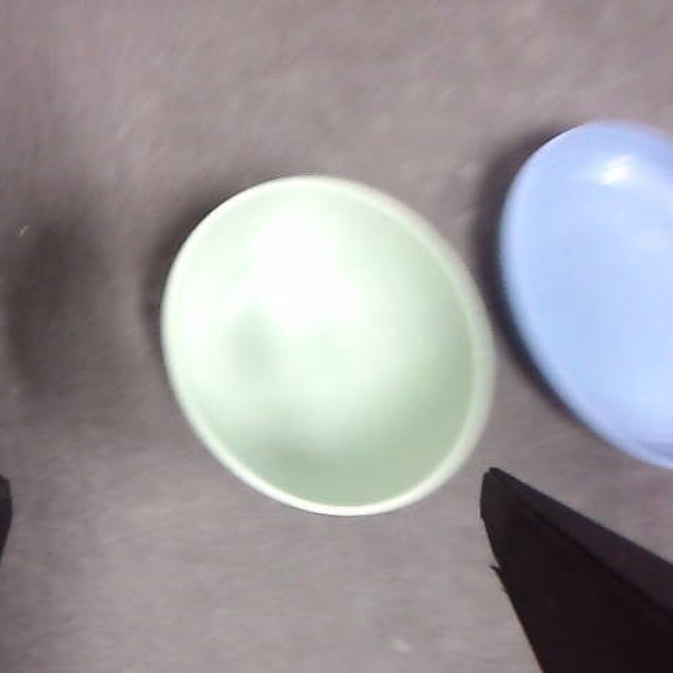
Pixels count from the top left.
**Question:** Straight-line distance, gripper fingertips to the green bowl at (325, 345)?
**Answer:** 192 millimeters.

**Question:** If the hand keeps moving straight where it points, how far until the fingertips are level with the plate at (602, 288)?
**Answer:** 241 millimeters.

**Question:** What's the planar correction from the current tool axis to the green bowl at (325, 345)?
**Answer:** Right 36 millimeters and down 42 millimeters.

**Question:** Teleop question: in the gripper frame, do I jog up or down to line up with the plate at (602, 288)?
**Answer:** Down.

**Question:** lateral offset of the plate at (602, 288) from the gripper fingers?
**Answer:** Right 197 millimeters.

